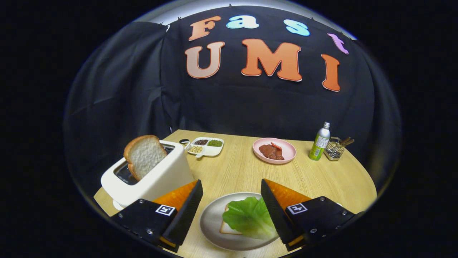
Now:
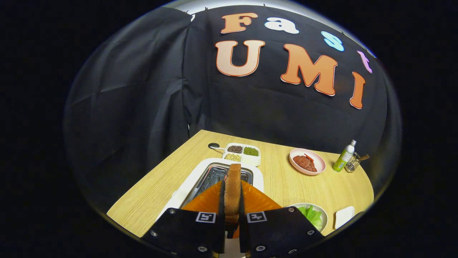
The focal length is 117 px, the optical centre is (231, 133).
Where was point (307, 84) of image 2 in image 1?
[269, 74]
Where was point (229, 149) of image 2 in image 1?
[195, 142]
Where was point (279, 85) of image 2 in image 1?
[242, 79]
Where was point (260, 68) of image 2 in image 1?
[222, 66]
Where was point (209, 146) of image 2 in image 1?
[181, 142]
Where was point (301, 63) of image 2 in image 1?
[260, 55]
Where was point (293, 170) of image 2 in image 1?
[256, 159]
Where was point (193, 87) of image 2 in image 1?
[171, 93]
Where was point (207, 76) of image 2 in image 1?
[181, 81]
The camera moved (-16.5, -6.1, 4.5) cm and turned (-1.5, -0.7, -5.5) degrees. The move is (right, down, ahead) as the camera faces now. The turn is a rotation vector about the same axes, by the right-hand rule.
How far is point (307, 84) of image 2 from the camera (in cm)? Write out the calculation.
Match in image 1: (269, 74)
Lens distortion: too large to triangulate
Estimated depth ~ 50.6 cm
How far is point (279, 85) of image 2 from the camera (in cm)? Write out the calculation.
Match in image 1: (242, 79)
Lens distortion: too large to triangulate
Estimated depth ~ 57.5 cm
